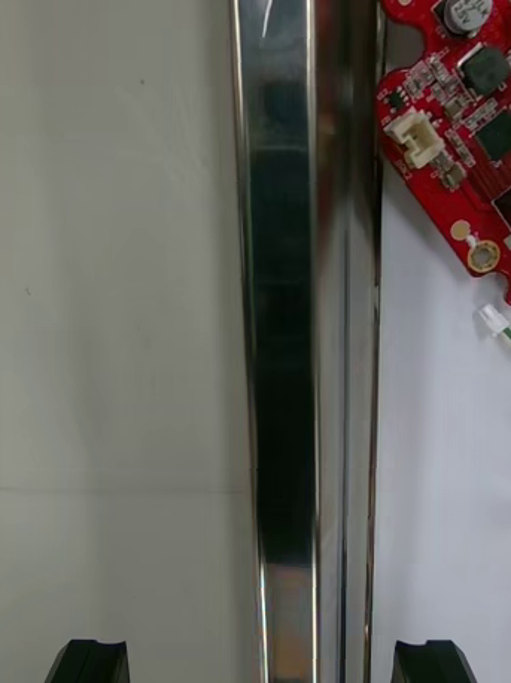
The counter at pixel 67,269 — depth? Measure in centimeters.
12.7 centimeters
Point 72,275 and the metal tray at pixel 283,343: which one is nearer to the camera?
the metal tray at pixel 283,343
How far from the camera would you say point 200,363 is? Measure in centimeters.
12.9 centimeters
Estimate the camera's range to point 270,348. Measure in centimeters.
8.8 centimeters
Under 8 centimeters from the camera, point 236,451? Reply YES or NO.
NO
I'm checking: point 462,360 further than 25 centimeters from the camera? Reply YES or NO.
NO
